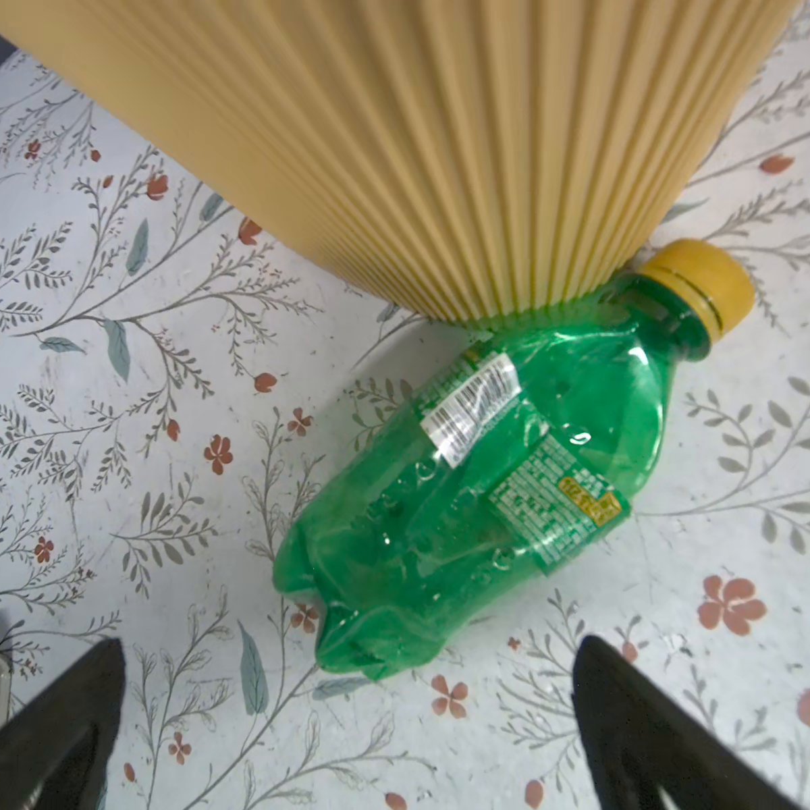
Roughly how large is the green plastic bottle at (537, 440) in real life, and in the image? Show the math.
Physical span ≈ 14.4 cm
Edges: (324, 603), (749, 279)
Span in pixels = √((749 - 324)² + (603 - 279)²) = 534 px
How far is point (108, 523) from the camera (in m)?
0.241
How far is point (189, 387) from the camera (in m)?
0.231
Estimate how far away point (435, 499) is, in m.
0.137
